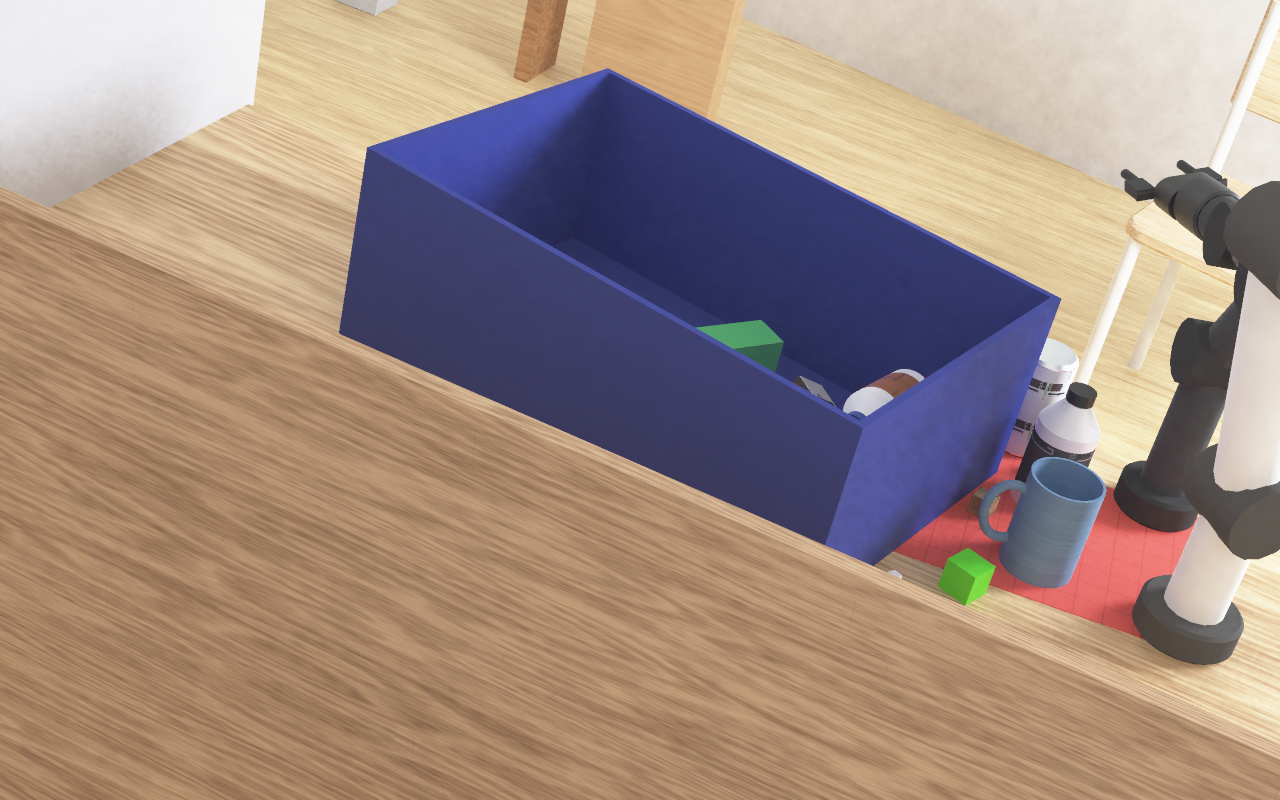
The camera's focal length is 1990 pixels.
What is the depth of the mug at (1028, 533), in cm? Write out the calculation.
Real size ≈ 12.6 cm
Opposite edges: (1012, 574), (1060, 458)
Apparent size = √((1060 − 1012)² + (574 − 458)²) = 126 px
Distance from the camera = focal length × real size ÷ apparent size = 1990 × 12.6 ÷ 126 = 199.0 cm
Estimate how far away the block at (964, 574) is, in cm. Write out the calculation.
Real size ≈ 4.9 cm
Opposite edges: (946, 562), (986, 590)
Apparent size = √((986 − 946)² + (590 − 562)²) = 49 px
Distance from the camera = focal length × real size ÷ apparent size = 1990 × 4.9 ÷ 49 = 199.0 cm
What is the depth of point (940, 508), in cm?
204.5
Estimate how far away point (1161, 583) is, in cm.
197.2
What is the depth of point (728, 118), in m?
4.807
